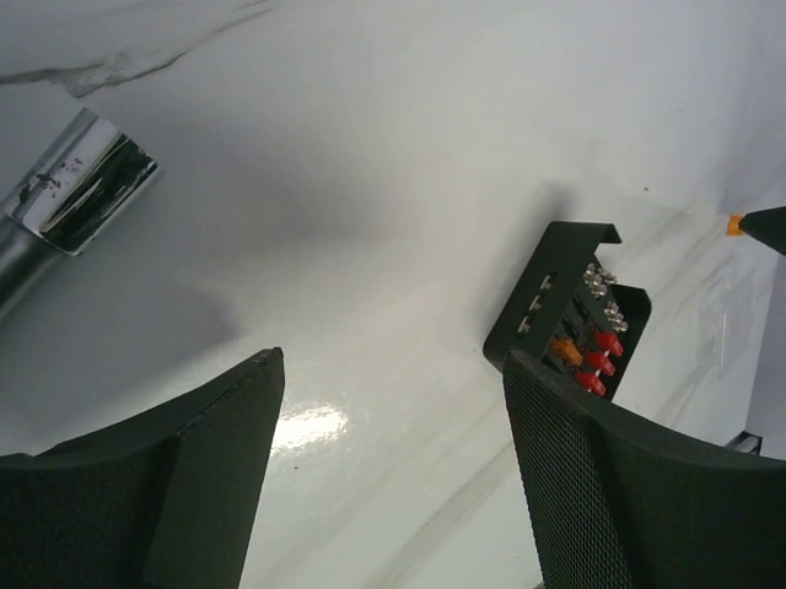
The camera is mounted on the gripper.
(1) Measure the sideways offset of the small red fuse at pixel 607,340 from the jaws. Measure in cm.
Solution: 12.2 cm to the right
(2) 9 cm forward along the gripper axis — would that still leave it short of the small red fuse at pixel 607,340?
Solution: no
